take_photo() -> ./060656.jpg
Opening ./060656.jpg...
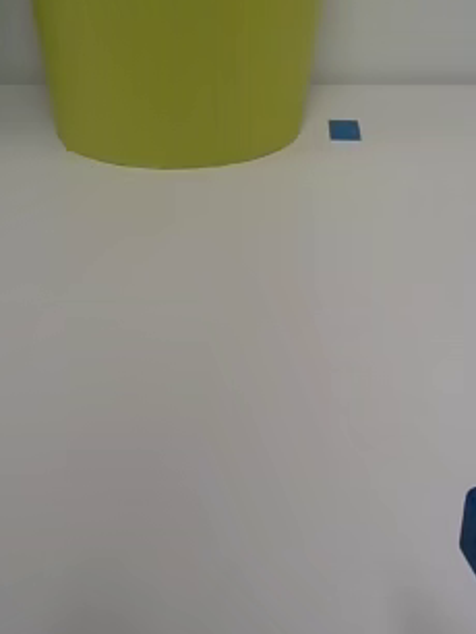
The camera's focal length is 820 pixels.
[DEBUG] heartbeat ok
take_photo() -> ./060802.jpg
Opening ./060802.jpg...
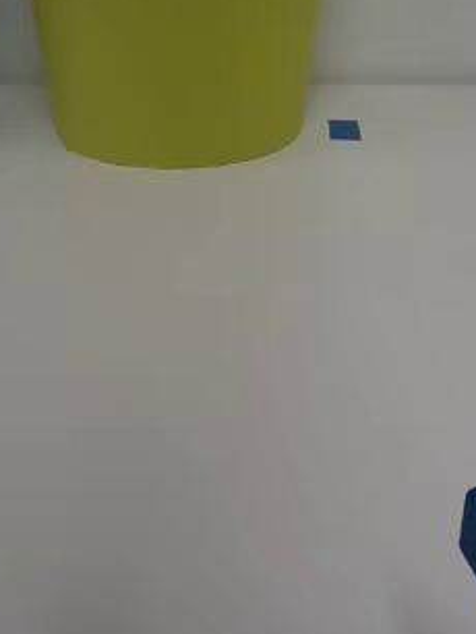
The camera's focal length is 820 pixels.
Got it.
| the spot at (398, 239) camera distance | 38.8 centimeters. |
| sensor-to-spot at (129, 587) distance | 21.1 centimeters. |
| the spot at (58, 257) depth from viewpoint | 36.5 centimeters. |
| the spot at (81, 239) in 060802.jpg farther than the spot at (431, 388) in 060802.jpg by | 9.4 centimeters. |
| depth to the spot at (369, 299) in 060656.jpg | 34.0 centimeters. |
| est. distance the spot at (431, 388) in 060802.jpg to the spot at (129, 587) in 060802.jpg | 13.0 centimeters. |
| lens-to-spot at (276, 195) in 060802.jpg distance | 42.9 centimeters. |
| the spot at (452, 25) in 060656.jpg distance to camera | 59.3 centimeters. |
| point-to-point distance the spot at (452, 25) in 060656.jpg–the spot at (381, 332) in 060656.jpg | 36.3 centimeters. |
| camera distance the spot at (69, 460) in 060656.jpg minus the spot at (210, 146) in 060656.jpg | -20.4 centimeters. |
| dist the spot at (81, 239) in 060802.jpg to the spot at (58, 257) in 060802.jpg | 2.1 centimeters. |
